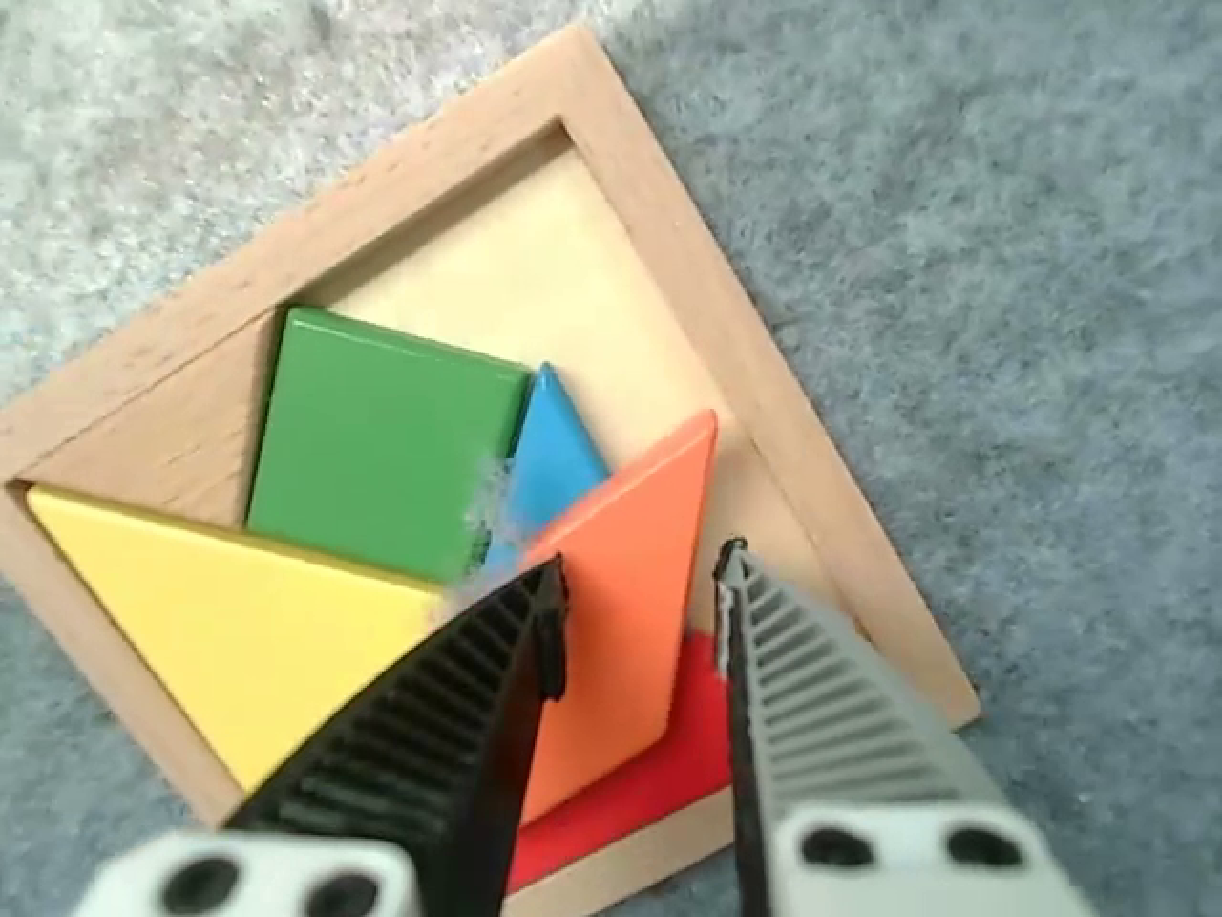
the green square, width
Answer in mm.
33 millimetres, roughly.
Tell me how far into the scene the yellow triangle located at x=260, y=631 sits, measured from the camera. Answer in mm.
The yellow triangle located at x=260, y=631 sits about 136 millimetres away.
